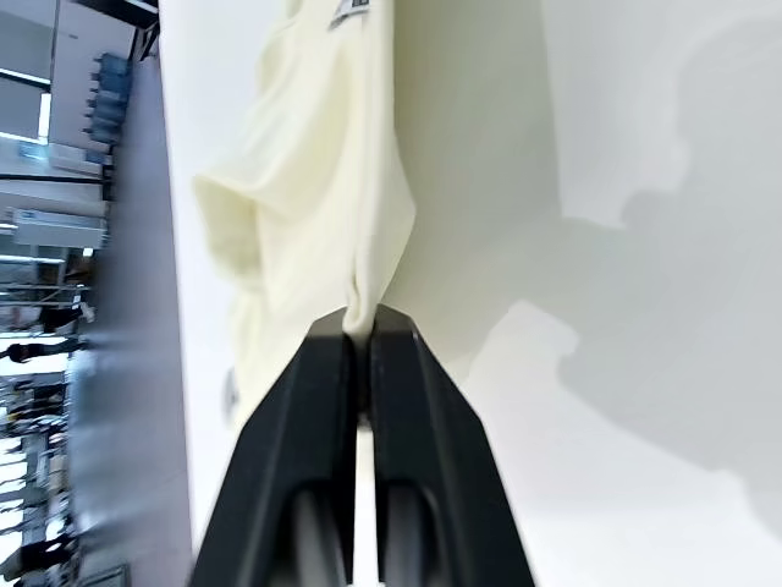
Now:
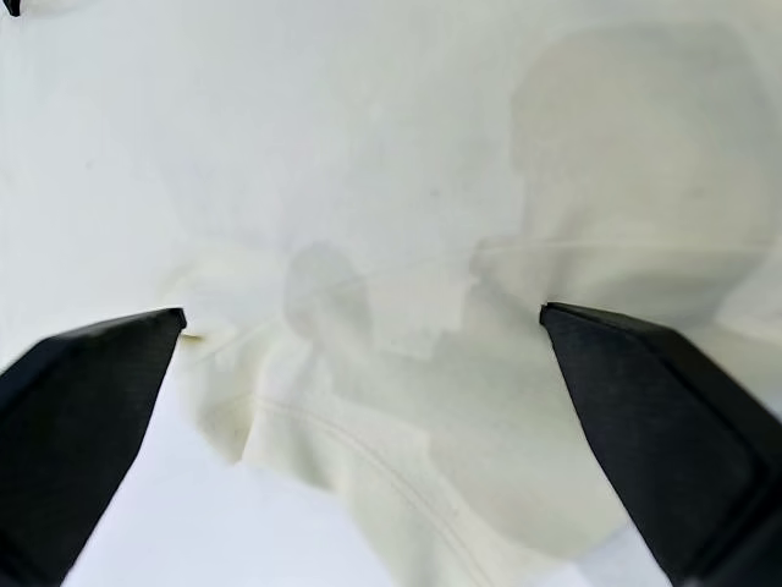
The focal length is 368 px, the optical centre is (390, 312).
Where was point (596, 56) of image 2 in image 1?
out of view
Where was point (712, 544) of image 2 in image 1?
on the gripper
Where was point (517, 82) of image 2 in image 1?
out of view
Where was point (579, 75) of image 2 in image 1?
out of view
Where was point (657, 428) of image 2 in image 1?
on the gripper
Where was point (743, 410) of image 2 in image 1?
on the gripper
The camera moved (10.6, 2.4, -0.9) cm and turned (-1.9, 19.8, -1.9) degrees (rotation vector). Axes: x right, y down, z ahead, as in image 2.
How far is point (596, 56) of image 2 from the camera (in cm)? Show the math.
Same point in image 1: out of view, so can't triangulate
Estimated depth ≈ 8.7 cm
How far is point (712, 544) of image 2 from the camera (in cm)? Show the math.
Same point in image 1: it moves with the camera, so can't triangulate
Estimated depth ≈ 5.0 cm
